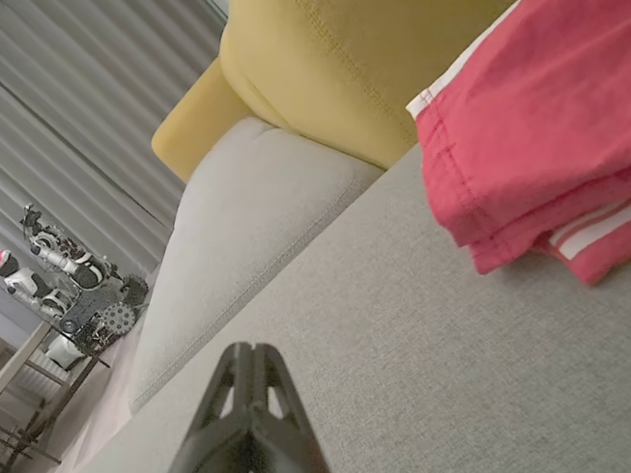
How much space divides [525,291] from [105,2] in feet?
12.566

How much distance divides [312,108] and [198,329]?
44.8 centimetres

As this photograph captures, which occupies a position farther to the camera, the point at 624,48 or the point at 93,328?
the point at 93,328

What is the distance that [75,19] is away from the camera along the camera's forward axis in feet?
10.966

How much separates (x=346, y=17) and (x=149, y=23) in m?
3.331

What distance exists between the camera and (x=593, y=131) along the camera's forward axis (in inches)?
8.42

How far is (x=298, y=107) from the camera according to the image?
3.453 feet

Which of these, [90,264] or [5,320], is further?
[5,320]

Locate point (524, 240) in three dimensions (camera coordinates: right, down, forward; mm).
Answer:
(93, 3, 232)

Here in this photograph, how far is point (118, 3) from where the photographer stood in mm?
3373

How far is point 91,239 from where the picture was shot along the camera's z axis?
12.173 feet

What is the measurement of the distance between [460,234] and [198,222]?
1.077 meters

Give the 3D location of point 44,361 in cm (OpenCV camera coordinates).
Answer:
(-198.5, 89.9, 319.1)

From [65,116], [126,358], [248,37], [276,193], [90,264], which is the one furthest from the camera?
[65,116]

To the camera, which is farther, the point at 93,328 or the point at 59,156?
the point at 59,156

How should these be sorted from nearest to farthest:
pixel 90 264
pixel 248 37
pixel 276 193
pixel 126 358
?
pixel 276 193
pixel 248 37
pixel 126 358
pixel 90 264

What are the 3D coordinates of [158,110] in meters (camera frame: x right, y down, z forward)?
(-1.156, -0.926, 3.588)

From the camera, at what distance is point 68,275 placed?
2.865 metres

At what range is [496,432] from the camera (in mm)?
194

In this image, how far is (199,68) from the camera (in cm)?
357.0

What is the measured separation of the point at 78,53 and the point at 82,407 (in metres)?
2.480

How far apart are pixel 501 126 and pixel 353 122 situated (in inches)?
18.45

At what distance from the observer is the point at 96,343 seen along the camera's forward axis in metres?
2.972
